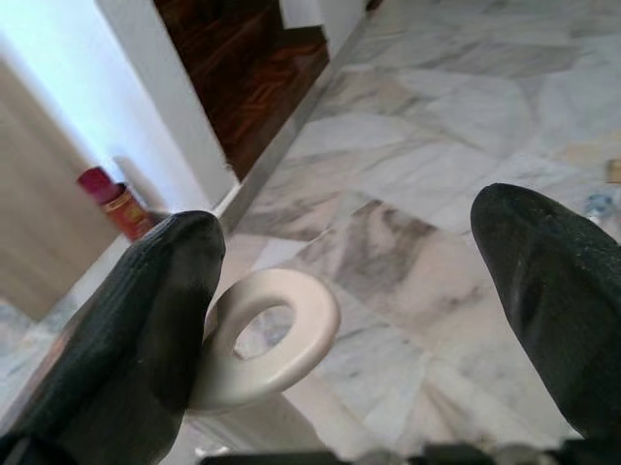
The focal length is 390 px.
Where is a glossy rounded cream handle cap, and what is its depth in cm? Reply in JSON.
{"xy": [231, 382], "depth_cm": 7.5}
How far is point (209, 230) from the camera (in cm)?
8.6
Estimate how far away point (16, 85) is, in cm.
107.0
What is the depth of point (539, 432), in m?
0.71
